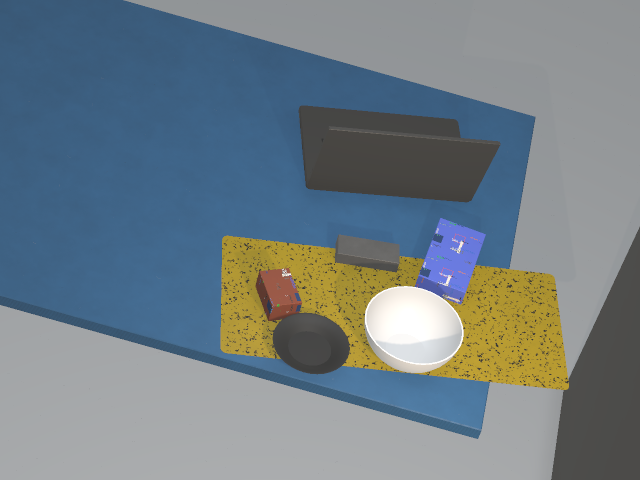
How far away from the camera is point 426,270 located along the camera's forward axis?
3877 millimetres

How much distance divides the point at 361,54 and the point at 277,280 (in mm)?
1936

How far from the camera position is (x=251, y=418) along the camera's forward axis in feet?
15.310

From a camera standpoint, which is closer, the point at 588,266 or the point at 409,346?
the point at 409,346

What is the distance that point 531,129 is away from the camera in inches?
167.97

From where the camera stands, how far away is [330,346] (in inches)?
147.35

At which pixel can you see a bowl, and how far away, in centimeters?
(412,329), 380.7 centimeters

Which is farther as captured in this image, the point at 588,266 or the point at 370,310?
the point at 588,266

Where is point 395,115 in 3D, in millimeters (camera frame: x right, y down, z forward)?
(159, -262, 4193)

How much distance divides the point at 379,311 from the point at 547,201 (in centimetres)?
166.8

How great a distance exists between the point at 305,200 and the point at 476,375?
51.6 centimetres

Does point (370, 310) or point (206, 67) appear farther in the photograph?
point (206, 67)

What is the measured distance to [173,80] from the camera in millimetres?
4149

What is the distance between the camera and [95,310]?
3.694m

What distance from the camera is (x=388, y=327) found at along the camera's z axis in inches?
149.41

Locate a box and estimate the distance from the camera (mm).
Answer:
[278, 293], 3750 mm

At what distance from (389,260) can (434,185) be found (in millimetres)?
219

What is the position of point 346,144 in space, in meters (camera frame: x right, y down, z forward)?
(0.052, -0.186, 3.876)

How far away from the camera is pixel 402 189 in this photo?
402.5 centimetres
